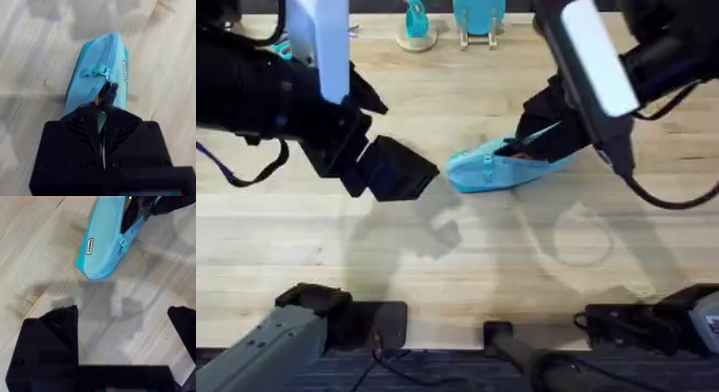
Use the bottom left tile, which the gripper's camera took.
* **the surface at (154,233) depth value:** 0.45 m
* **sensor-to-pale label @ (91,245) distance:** 0.38 m
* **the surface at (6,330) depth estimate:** 0.40 m
